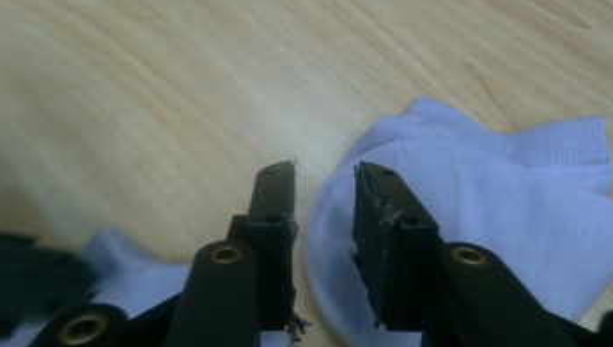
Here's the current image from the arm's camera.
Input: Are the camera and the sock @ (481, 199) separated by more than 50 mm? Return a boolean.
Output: true
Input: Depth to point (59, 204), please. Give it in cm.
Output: approx. 14.5 cm
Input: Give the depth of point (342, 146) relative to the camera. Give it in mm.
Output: approx. 158 mm
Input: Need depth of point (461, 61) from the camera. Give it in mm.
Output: approx. 177 mm
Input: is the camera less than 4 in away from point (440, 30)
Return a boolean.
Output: false
